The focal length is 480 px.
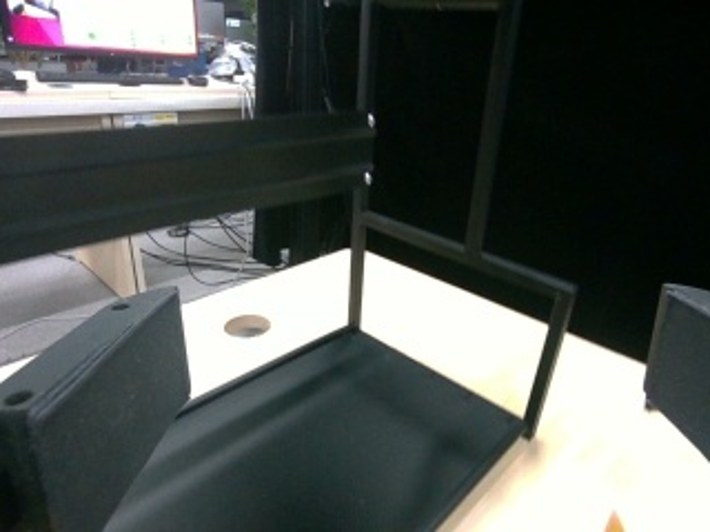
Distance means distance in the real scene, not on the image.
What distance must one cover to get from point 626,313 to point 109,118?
152.0cm

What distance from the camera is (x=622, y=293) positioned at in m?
1.015

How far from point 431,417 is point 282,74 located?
128.5cm

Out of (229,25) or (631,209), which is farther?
(229,25)

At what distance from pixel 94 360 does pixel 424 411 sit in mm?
351

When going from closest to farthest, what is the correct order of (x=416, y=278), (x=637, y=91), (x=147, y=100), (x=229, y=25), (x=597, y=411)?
(x=597, y=411) < (x=416, y=278) < (x=637, y=91) < (x=147, y=100) < (x=229, y=25)

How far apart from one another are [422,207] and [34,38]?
4.520 ft

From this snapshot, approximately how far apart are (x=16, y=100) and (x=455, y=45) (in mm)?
1178

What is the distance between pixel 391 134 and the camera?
1462 mm

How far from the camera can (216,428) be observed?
0.367 m

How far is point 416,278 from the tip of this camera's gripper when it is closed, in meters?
0.528

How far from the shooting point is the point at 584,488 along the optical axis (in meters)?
0.332

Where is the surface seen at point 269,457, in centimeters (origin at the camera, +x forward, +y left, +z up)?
(34.3, 6.0, -13.6)

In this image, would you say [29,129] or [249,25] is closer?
[29,129]

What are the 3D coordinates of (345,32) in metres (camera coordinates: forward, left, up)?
(1.399, 0.027, 0.680)

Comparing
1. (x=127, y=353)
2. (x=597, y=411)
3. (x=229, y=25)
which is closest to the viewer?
(x=127, y=353)

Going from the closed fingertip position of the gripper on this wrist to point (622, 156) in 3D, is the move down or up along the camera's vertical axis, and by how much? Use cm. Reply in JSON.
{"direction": "up", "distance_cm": 23.3}

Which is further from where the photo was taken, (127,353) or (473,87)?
(473,87)

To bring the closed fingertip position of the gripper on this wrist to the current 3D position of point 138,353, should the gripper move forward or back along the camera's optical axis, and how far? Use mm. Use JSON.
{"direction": "back", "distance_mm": 35}

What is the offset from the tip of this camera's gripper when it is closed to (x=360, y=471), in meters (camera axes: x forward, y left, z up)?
(0.221, 0.011, -0.135)

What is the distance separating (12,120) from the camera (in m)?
1.337

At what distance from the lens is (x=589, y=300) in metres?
1.070

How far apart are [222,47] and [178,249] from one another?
877 millimetres

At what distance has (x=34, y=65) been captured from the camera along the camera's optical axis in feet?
5.373

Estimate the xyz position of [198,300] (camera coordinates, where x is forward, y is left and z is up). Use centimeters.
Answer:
(57.0, 18.1, -4.0)

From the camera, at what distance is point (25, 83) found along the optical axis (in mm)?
1411

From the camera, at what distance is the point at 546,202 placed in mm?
1090
